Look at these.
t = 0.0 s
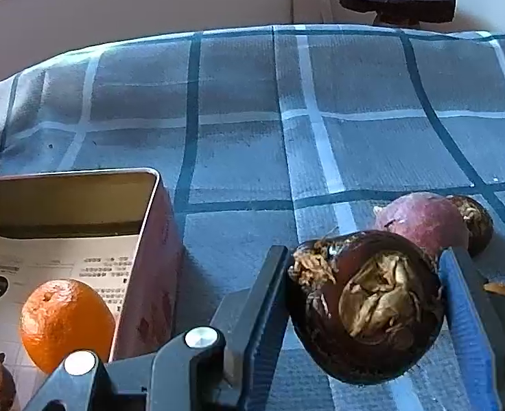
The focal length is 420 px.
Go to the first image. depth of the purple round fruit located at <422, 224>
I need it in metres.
approximately 0.173 metres
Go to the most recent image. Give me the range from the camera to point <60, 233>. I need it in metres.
approximately 0.259 metres
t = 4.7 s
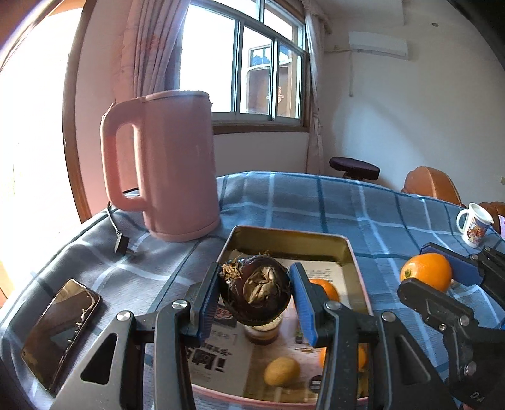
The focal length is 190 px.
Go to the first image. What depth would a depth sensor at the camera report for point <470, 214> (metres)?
approximately 0.207 metres
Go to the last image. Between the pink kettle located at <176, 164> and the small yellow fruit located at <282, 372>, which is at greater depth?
the pink kettle
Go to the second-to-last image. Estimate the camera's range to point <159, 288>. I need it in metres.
approximately 0.191 metres
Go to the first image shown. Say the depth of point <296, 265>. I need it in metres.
approximately 0.113 metres
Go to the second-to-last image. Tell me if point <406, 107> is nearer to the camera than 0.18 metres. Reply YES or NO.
NO
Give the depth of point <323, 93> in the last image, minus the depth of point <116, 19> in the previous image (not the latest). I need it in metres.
0.857 metres
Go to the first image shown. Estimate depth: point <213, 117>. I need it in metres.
approximately 0.348 metres
